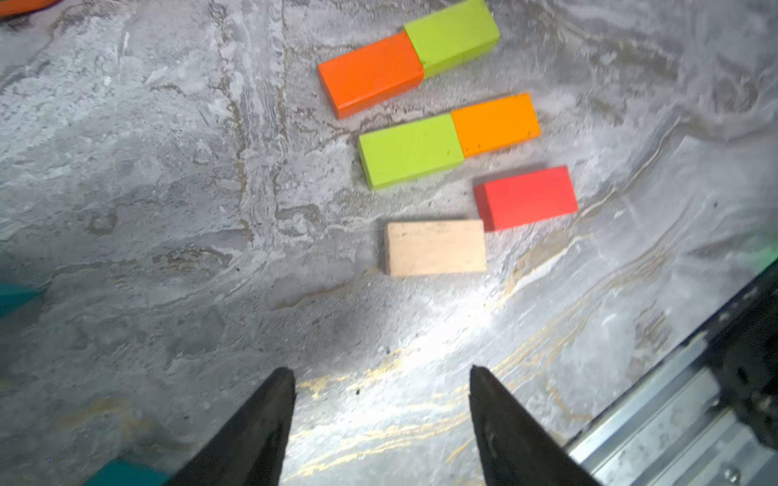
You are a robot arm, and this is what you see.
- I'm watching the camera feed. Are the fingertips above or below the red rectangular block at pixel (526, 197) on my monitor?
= below
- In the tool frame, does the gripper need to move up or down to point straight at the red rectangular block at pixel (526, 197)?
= up
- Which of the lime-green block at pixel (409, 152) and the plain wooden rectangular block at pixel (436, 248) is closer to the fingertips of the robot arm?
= plain wooden rectangular block
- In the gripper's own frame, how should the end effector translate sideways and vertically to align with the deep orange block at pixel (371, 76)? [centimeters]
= left by 0.7, then up by 9.1
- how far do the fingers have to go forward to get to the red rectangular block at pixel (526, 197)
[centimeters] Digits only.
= 9.8
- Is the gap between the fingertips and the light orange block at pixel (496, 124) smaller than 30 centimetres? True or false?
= true
